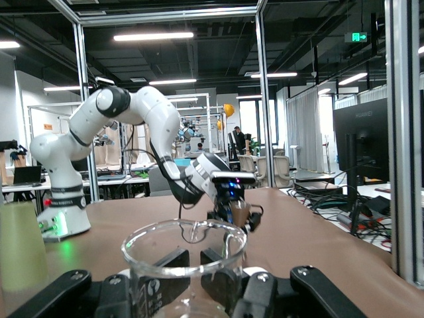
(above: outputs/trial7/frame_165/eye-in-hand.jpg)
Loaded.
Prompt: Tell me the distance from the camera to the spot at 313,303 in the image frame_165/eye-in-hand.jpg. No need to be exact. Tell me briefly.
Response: Maybe 9 centimeters.

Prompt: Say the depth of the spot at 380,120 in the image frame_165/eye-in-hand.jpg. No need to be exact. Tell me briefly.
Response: 96 centimeters, roughly.

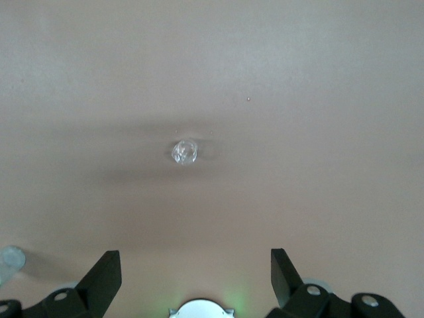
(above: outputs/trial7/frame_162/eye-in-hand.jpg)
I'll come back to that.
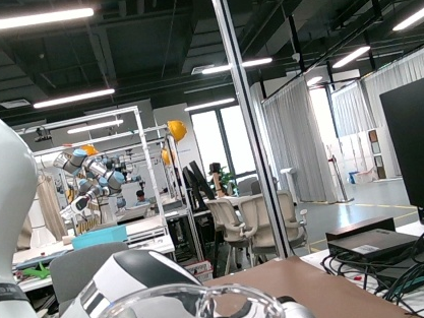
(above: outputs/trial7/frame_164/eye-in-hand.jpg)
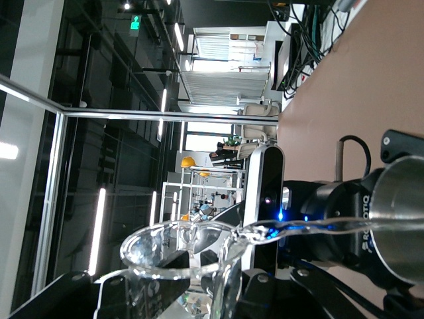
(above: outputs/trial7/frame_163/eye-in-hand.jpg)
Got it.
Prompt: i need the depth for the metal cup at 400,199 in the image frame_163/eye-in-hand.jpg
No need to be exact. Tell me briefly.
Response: Estimated at 16 centimeters.

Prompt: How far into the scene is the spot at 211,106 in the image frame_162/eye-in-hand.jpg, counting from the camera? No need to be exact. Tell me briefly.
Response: Looks like 58 centimeters.

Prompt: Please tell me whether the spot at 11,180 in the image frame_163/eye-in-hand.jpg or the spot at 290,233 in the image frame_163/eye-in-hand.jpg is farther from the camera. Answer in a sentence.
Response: It's the spot at 11,180 in the image frame_163/eye-in-hand.jpg.

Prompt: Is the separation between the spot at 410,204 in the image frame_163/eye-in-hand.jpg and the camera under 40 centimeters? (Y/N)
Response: Y

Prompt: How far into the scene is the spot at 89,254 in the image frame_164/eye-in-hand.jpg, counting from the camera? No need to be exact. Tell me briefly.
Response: 222 centimeters or so.

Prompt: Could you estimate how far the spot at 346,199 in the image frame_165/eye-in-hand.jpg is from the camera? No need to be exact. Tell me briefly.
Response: Around 114 centimeters.

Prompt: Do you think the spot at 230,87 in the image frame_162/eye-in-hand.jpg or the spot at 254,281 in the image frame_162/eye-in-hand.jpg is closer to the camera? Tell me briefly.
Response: The spot at 230,87 in the image frame_162/eye-in-hand.jpg, it seems.

